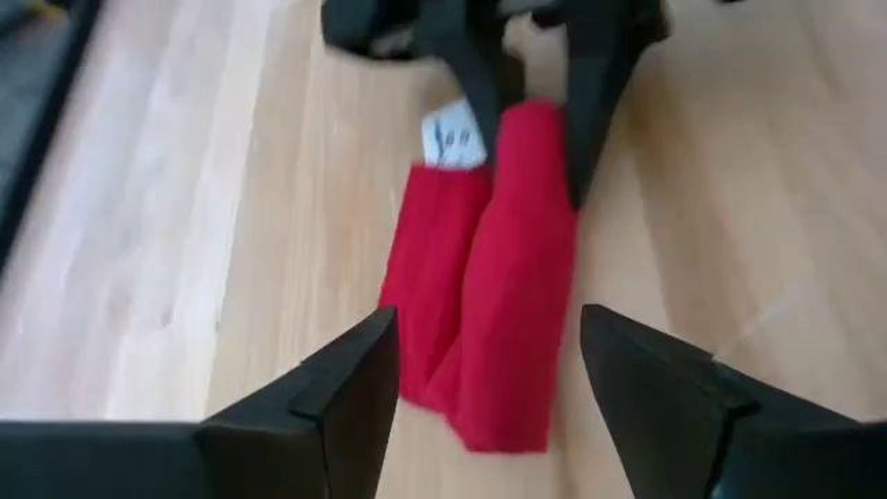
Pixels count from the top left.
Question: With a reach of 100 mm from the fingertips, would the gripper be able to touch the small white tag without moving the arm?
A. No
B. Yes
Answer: A

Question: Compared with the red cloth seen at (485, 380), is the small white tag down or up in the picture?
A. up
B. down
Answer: A

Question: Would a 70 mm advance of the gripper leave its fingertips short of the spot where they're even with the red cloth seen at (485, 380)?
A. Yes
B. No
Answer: B

